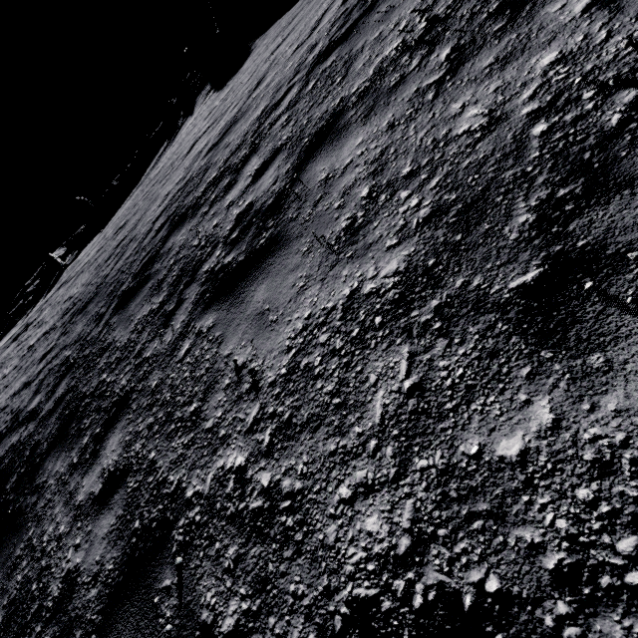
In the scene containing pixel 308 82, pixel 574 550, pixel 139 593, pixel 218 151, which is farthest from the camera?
pixel 218 151

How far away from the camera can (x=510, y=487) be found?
105cm

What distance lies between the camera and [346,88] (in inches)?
145

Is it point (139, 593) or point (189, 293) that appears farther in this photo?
point (189, 293)

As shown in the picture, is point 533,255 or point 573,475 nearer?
point 573,475

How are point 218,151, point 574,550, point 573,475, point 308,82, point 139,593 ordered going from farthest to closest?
point 218,151 > point 308,82 > point 139,593 > point 573,475 > point 574,550

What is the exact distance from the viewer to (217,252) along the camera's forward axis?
13.4 ft

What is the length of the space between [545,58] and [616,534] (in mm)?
2302

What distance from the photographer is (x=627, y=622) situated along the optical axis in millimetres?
785

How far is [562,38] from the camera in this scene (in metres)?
1.78

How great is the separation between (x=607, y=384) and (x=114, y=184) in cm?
5904

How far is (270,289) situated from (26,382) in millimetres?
11100

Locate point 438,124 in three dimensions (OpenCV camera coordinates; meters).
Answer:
(0.82, -1.34, 2.20)

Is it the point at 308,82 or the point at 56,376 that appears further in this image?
the point at 56,376

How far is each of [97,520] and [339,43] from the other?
6621 mm

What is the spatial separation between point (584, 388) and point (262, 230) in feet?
9.98

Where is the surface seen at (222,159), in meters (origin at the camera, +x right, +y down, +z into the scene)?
(-1.93, -3.19, 6.39)

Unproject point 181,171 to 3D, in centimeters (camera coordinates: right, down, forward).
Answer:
(-405, -434, 941)

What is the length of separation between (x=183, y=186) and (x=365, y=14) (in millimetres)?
5247

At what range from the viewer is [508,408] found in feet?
3.78

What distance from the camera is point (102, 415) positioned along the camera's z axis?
168 inches

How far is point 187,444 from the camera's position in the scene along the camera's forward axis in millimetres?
2520

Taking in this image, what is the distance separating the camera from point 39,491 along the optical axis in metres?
4.66
